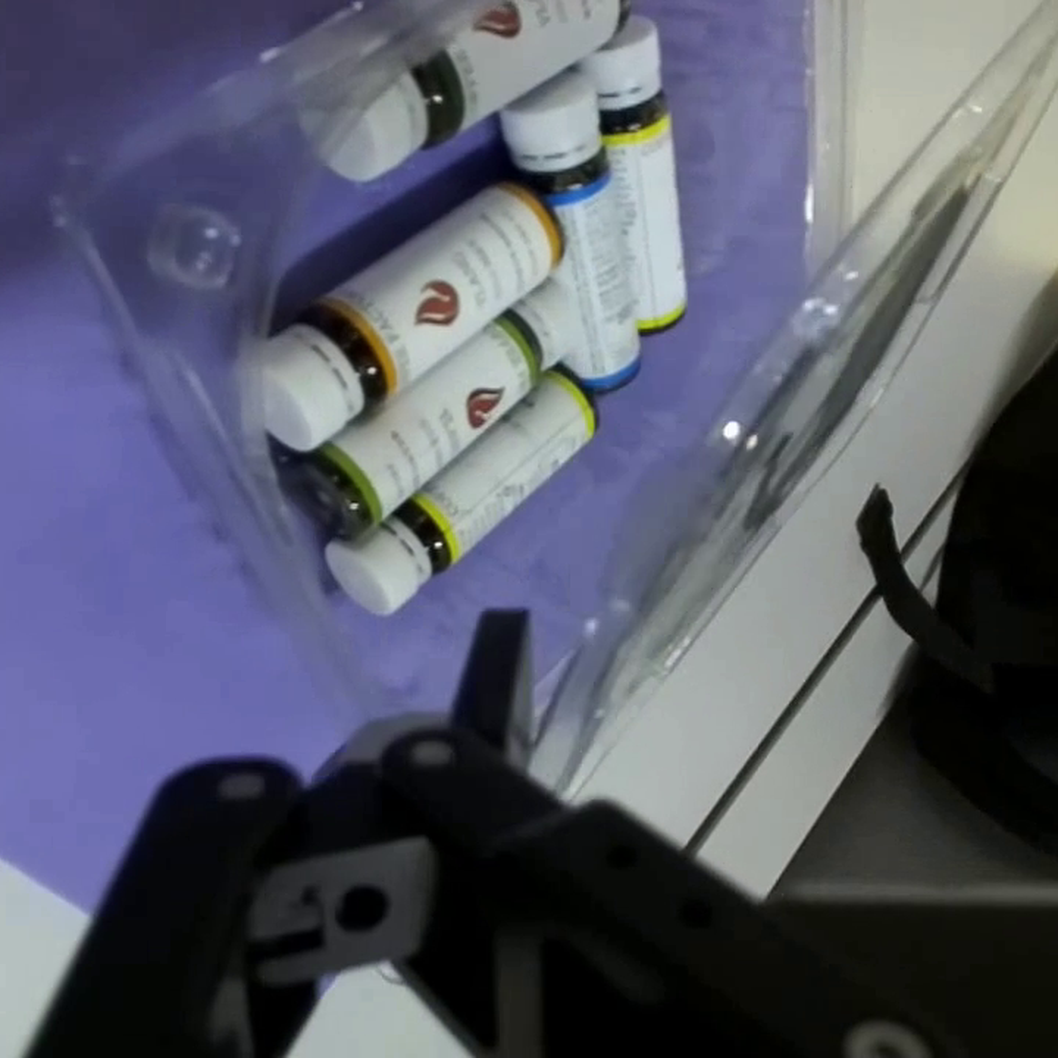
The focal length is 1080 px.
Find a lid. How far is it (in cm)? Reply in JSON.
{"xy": [620, 68], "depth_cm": 24.5}
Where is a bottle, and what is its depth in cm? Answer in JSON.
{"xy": [385, 563], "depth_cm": 24.5}
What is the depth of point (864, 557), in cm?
63.0
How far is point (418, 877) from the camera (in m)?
0.113
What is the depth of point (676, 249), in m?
0.291
